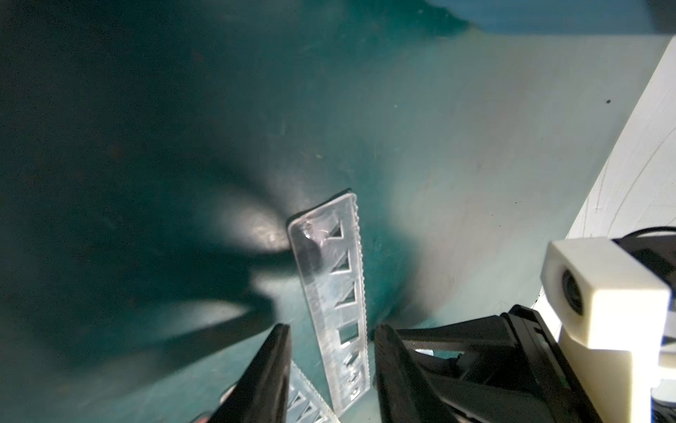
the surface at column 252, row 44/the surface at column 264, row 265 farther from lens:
surface at column 264, row 265
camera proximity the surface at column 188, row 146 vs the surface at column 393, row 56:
surface at column 188, row 146
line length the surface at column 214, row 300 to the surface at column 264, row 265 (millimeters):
19
